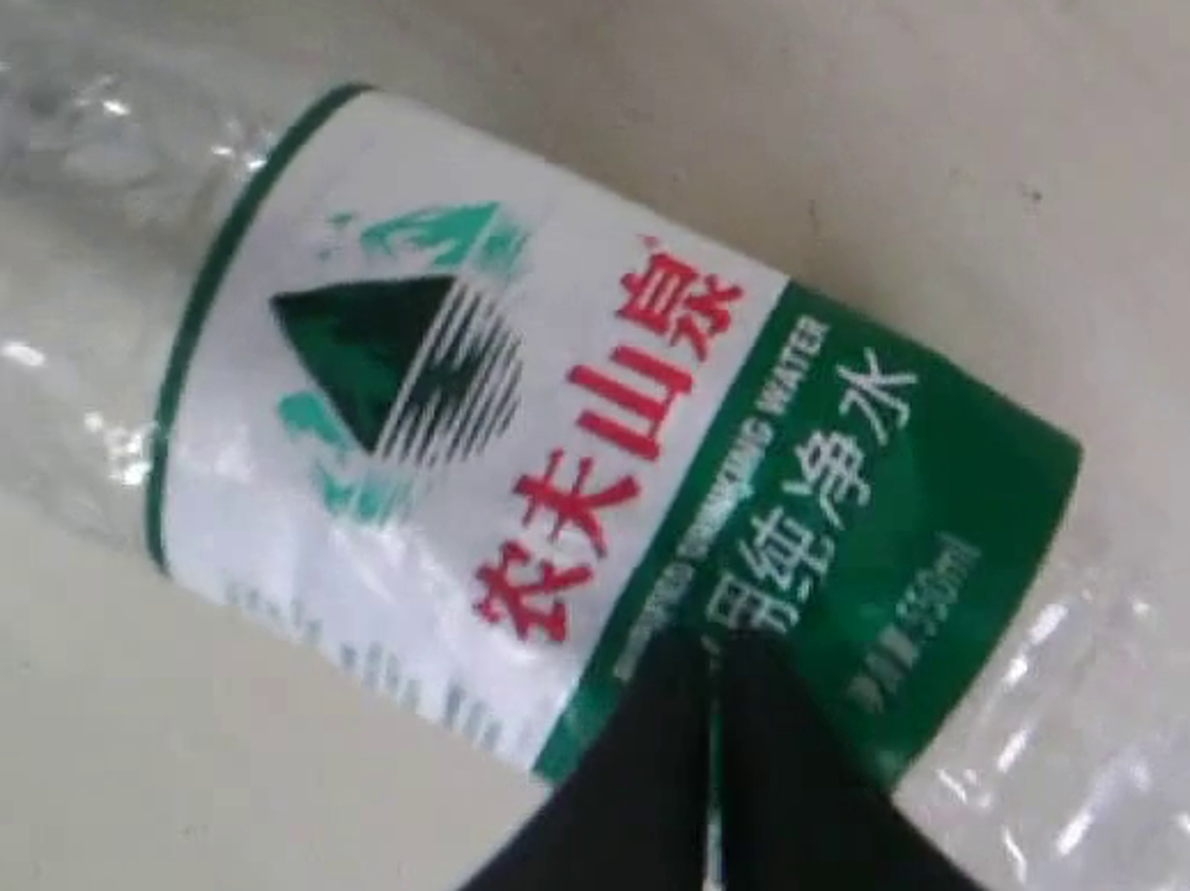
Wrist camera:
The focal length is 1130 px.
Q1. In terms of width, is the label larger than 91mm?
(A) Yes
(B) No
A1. B

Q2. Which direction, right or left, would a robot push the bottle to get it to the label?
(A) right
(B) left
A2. A

